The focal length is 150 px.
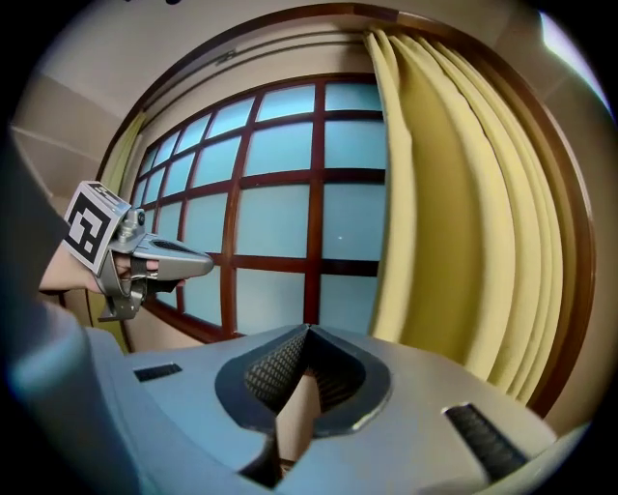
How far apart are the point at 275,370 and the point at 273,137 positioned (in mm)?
607

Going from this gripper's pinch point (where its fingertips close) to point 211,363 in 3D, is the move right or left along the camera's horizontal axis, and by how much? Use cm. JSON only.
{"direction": "left", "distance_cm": 3.7}

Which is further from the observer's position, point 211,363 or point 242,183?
point 242,183

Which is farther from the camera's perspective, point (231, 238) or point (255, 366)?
point (231, 238)

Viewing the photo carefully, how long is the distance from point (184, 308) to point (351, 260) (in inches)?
26.46

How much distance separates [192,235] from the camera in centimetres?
47.7

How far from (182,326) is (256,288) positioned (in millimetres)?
433

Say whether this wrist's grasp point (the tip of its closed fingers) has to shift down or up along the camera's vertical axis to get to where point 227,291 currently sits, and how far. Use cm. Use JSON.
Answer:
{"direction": "down", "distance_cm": 8.5}

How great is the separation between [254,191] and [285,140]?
0.21 meters

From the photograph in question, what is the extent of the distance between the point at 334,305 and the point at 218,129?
2.893ft

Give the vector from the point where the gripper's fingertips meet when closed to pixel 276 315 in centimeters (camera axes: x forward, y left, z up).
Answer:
(28.8, 8.8, -14.1)

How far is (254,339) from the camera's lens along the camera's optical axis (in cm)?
7.7

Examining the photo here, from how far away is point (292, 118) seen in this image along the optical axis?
430 millimetres

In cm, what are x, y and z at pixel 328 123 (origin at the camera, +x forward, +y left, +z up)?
(40.4, -6.6, 42.8)

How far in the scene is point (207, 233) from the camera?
462mm

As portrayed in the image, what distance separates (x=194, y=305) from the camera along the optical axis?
0.46 m

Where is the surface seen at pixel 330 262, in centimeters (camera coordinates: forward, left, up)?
(37.4, -5.5, -3.6)

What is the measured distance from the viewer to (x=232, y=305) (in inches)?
16.40

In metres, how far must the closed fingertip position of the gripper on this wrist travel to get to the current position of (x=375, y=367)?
0.07

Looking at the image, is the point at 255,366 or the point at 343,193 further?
the point at 343,193

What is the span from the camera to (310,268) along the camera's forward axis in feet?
1.25

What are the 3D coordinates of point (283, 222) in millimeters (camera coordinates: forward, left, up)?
(409, 75, 74)

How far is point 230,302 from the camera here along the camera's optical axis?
1.371 feet

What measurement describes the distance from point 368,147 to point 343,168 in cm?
11.4

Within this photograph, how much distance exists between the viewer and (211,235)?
457 millimetres
